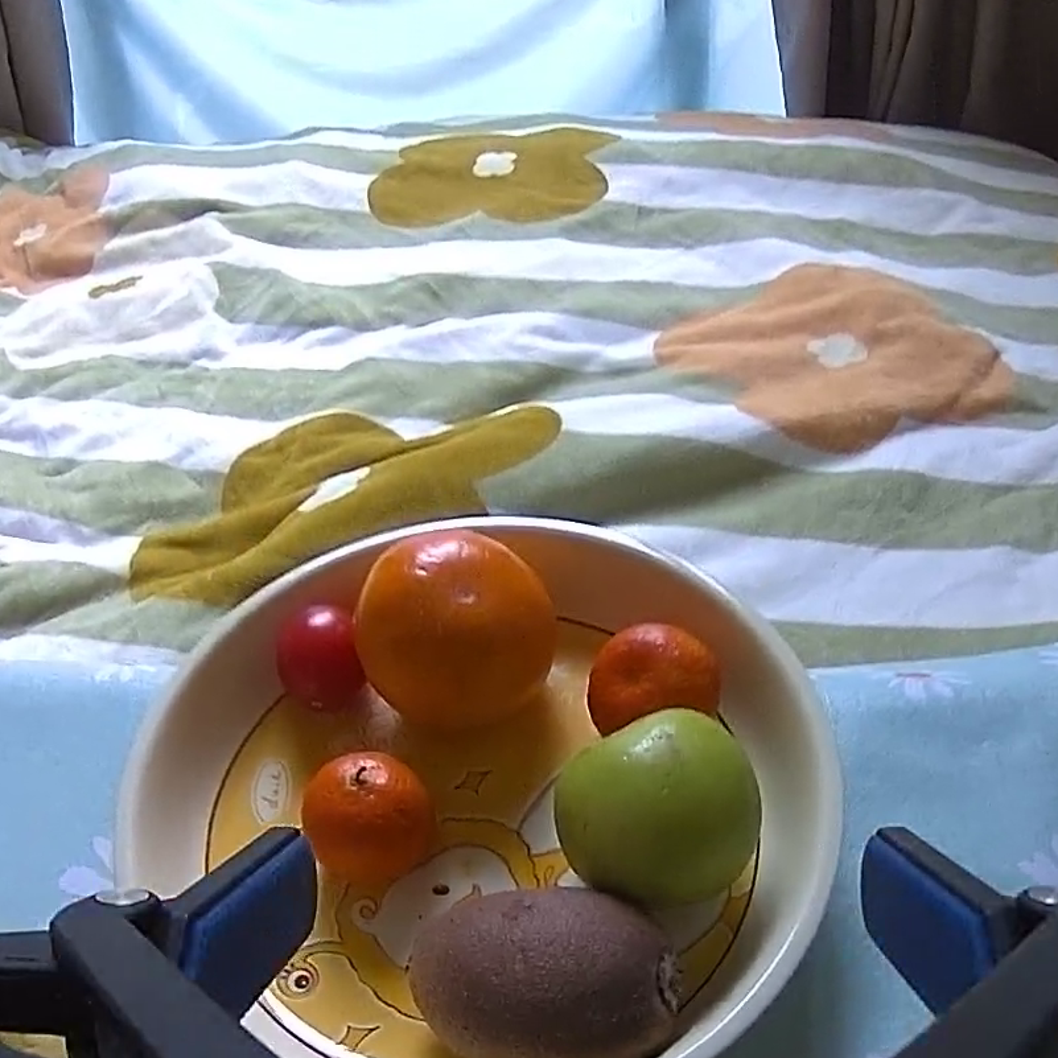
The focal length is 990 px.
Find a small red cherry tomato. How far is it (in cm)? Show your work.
Position in the image: (315, 651)
Edges: (307, 608), (327, 708)
Span in the image = √((327 - 307)² + (708 - 608)²) = 102 px
True span ≈ 3.2 cm
Depth = focal length · true span / span in the image = 990 · 3.2 / 102 = 31.1 cm
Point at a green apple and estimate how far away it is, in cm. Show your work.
Position in the image: (651, 807)
Edges: (568, 862), (751, 770)
Span in the image = √((751 - 568)² + (862 - 770)²) = 205 px
True span ≈ 5.1 cm
Depth = focal length · true span / span in the image = 990 · 5.1 / 205 = 24.6 cm
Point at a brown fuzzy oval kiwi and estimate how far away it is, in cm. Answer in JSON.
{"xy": [550, 986], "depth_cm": 21.3}
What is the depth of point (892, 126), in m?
1.133
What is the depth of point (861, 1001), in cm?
24.4
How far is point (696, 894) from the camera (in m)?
0.238
